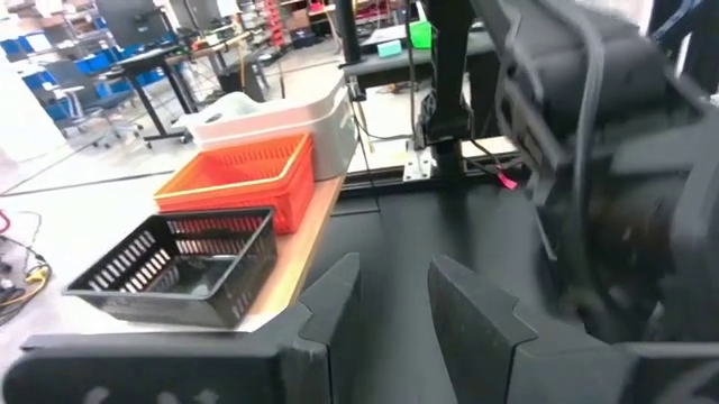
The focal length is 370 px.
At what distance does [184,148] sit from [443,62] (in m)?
3.646

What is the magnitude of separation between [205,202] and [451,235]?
1.142ft

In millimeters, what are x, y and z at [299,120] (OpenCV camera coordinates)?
(-73, -98, 422)

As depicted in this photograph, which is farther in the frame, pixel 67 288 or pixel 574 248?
pixel 67 288

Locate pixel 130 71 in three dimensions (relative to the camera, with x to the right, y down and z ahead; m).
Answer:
(-2.165, -1.254, 3.365)

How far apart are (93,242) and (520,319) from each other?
3.081 m

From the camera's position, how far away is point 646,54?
0.178 meters

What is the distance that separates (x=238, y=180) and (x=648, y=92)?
16.46 inches

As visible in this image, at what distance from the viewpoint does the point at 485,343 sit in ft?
0.220

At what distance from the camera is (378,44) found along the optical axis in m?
1.025

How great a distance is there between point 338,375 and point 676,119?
200 mm

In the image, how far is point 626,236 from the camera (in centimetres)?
13.6

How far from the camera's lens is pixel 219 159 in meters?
0.457

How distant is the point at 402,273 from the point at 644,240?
1.284ft

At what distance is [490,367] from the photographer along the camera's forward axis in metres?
0.066

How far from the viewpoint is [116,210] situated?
285.2 centimetres

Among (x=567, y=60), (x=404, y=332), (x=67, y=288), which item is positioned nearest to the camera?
(x=567, y=60)

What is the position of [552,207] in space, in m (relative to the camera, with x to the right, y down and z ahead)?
(0.100, 0.001, 0.192)

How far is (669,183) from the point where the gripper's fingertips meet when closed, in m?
0.101

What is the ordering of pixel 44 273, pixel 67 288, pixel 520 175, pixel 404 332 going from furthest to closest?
pixel 44 273 > pixel 520 175 > pixel 404 332 > pixel 67 288

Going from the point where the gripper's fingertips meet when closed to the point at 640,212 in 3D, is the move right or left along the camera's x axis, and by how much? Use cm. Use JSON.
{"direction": "right", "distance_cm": 9.1}

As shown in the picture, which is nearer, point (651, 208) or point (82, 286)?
point (651, 208)

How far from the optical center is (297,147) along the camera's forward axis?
432mm

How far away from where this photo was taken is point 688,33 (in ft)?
1.576

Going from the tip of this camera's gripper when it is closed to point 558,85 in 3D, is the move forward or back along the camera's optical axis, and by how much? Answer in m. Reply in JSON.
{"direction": "forward", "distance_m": 0.075}

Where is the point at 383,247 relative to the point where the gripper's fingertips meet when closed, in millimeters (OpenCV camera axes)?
(22, 46, 450)
